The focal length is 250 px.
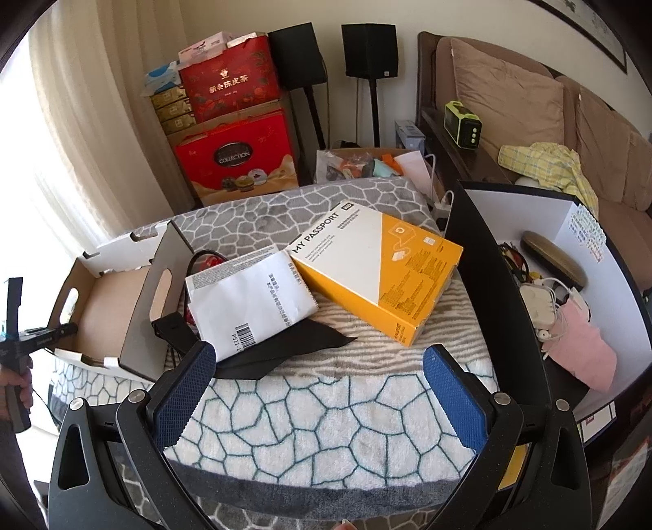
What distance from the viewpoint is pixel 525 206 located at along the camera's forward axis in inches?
11.96

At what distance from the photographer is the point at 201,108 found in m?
0.583

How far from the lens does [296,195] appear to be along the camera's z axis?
373 millimetres

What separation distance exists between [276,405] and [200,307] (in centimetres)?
11.0

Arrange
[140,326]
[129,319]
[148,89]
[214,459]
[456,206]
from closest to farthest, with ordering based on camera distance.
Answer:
[214,459] → [140,326] → [129,319] → [456,206] → [148,89]

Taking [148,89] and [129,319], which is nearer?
[129,319]

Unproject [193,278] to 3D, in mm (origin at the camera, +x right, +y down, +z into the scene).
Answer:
(-130, 8, 236)

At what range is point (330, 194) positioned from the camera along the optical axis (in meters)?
0.362

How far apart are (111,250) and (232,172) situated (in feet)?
1.512

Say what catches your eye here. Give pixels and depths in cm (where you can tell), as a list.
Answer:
- blanket [326,412]: 17.4 cm
- black-and-white bin [489,261]: 22.8 cm
- sofa [529,102]
- white parcel bag [253,301]: 22.0 cm

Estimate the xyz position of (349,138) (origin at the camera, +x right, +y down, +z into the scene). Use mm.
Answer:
(130, -579, 989)

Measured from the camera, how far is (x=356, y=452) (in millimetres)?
148

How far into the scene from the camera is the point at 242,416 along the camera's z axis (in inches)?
6.99

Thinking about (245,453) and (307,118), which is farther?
(307,118)

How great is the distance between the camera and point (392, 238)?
229 millimetres

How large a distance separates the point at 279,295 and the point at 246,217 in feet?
0.593

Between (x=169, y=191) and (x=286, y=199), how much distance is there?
570 millimetres

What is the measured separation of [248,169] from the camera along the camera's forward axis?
2.192 ft
